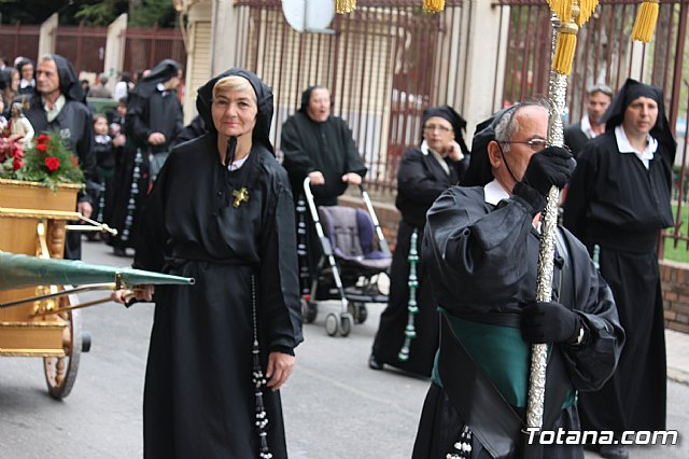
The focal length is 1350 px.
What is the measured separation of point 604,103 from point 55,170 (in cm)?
497

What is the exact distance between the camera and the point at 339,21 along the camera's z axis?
16141mm

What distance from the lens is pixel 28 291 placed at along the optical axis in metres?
7.31

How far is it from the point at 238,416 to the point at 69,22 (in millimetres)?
33720

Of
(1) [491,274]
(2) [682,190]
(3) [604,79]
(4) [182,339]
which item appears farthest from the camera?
(3) [604,79]

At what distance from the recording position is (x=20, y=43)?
37.7 meters

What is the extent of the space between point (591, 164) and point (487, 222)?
13.2 ft

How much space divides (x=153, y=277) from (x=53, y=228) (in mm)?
3282

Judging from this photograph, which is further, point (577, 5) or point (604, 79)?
point (604, 79)

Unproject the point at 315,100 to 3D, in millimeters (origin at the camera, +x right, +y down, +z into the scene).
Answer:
(-256, -1152, 12062)

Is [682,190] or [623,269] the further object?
[682,190]

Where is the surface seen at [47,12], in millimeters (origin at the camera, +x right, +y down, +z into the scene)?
(-6068, -4438, 27547)

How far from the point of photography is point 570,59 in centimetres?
409

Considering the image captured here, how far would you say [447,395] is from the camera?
4.30 meters

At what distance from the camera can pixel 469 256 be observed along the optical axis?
402 centimetres

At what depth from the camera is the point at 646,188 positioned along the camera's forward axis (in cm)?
787

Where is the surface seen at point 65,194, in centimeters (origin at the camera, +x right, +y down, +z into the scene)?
(-157, -20, 755)

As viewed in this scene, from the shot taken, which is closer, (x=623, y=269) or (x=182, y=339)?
(x=182, y=339)

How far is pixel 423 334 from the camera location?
965 cm

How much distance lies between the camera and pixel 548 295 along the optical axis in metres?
4.14

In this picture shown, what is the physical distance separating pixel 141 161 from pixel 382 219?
9.41 ft

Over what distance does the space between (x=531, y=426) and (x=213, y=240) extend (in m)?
1.80

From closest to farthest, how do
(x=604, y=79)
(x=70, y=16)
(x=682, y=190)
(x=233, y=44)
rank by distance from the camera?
1. (x=682, y=190)
2. (x=604, y=79)
3. (x=233, y=44)
4. (x=70, y=16)
